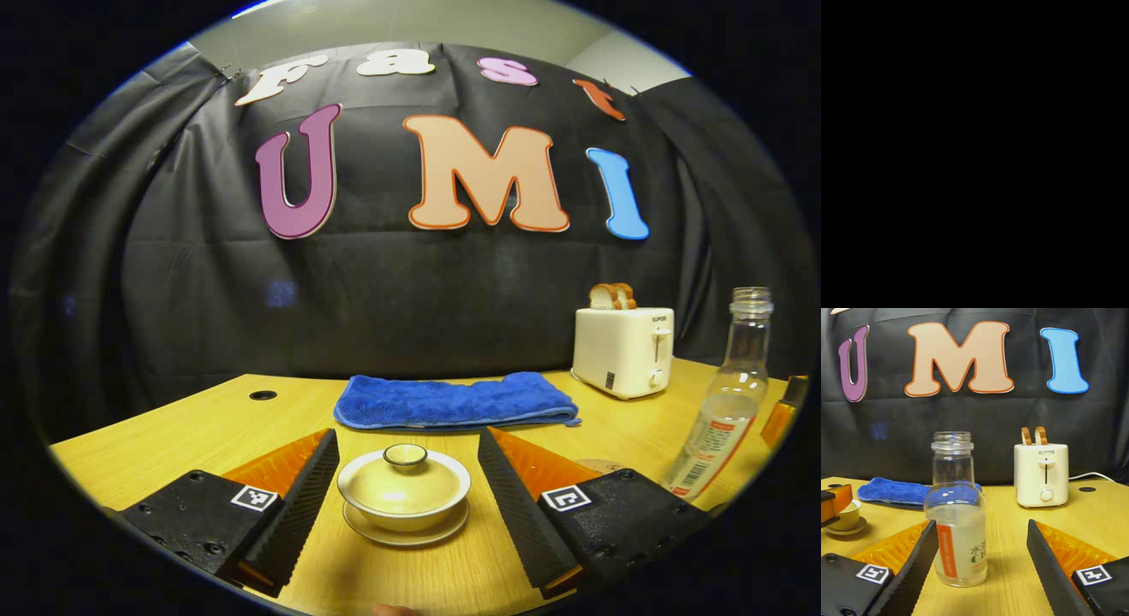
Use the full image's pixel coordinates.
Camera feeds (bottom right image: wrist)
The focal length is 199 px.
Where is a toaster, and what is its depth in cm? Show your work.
Position in the image: (1041, 473)
Edge pixels: (1014, 467), (1069, 467)
Apparent size = 1069 - 1014 = 55 px
Real size ≈ 13.1 cm
Depth = focal length · real size / apparent size = 199 · 13.1 / 55 = 47.4 cm
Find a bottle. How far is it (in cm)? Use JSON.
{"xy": [957, 520], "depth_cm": 16.4}
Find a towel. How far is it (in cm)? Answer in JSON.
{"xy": [891, 492], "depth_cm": 46.1}
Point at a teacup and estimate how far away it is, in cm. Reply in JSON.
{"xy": [846, 515], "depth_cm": 25.4}
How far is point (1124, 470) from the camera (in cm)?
65.0
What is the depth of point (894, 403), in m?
0.642
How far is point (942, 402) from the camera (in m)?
0.643
